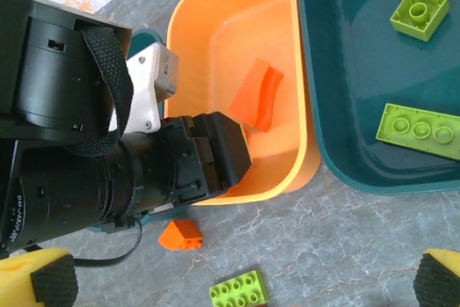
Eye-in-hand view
If a vertical line is drawn on the image halfway between the long green brick at <440, 134> and the small green brick at <243, 292>, is the long green brick at <440, 134> to its right or left?

right

After a horizontal flip of the image, would the small green brick at <243, 292> sit on the right side of the long green brick at <440, 134>?

yes

